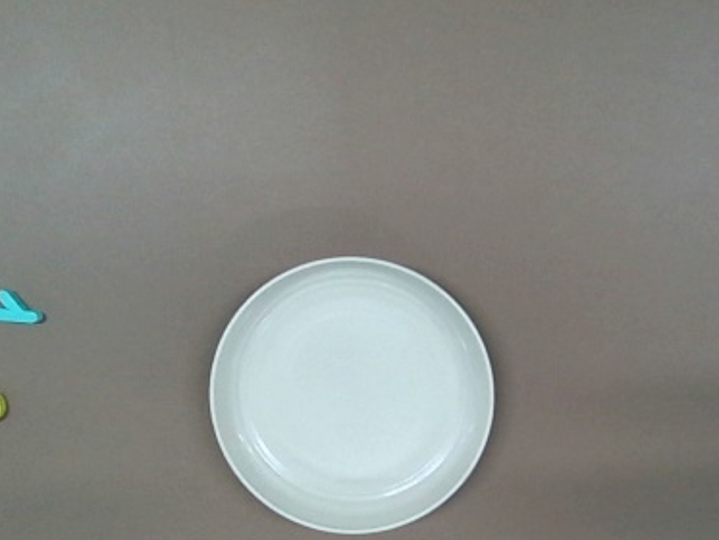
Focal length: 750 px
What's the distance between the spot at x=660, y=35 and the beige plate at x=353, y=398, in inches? Best guess: 12.9 in.
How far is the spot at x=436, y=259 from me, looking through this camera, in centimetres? About 53.1 cm.
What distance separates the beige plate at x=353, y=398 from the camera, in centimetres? It's 53.7 cm away.
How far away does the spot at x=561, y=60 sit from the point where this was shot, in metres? 0.515 m.
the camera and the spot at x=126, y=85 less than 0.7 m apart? Yes.
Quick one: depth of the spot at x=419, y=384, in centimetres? Maybe 53.2 cm.
